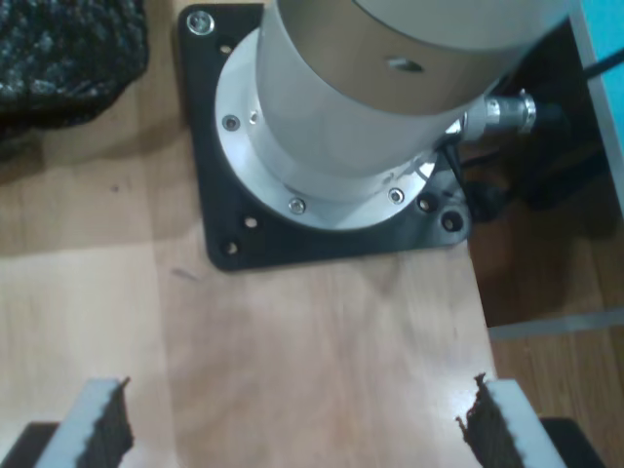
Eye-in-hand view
Of pixel (x=428, y=341) and pixel (x=313, y=136), the one nearer the lens is pixel (x=313, y=136).
Pixel (x=195, y=203) lies at roughly 30.5 centimetres from the camera.
Pixel (x=175, y=101) has a depth from the camera of 31.4 centimetres.
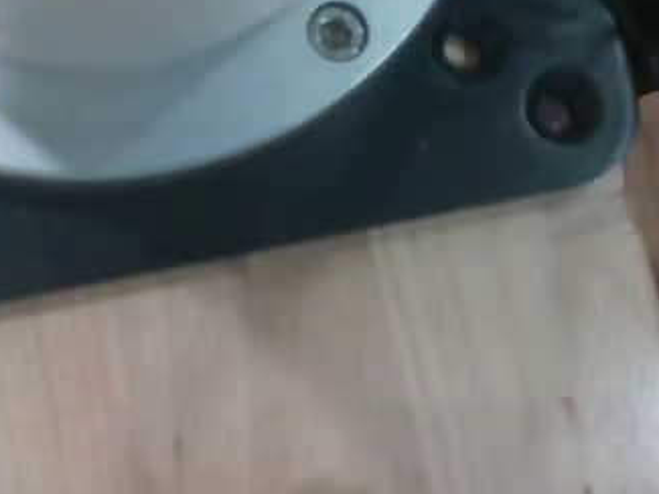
Pixel (x=544, y=333) lies at roughly 19.0 centimetres from the camera.
Pixel (x=493, y=304) has a depth from the camera of 19.0 centimetres.
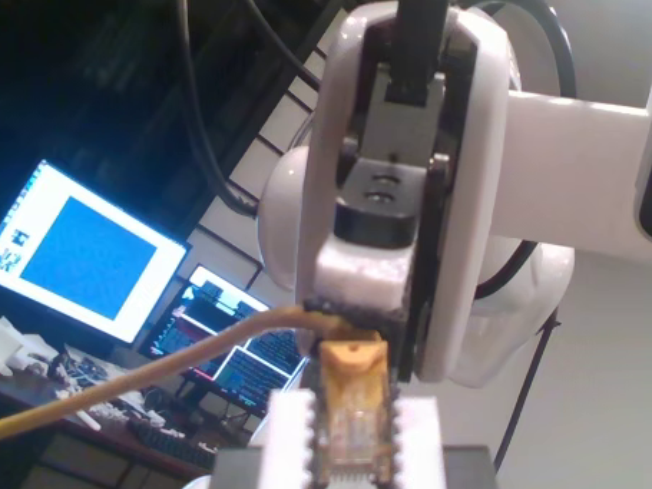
Pixel (x=80, y=268) lies at roughly 217.7 centimetres from the camera.
Pixel (x=221, y=435) has a depth from the camera of 244.3 centimetres.
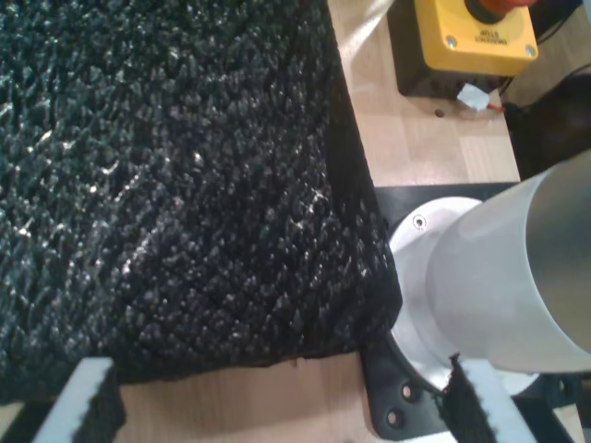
Pixel (x=266, y=15) lies at roughly 26.4 centimetres from the camera.
Pixel (x=164, y=55) has a depth from the camera of 23.6 centimetres.
